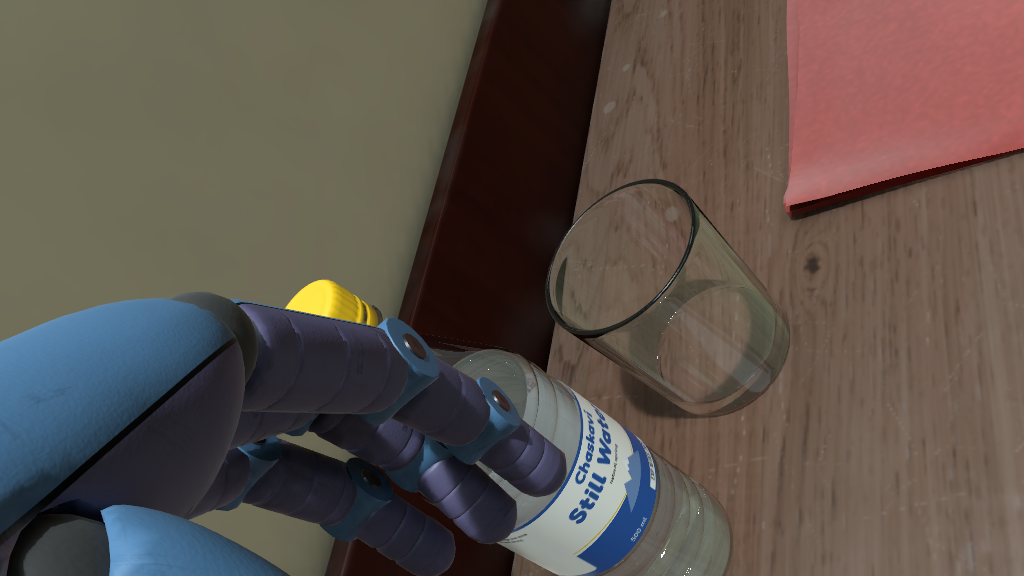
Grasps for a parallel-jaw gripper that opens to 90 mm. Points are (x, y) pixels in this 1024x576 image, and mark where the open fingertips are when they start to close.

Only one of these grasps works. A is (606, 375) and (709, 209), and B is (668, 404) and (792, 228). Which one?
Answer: A

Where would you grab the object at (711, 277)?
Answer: [[588, 361], [723, 214]]

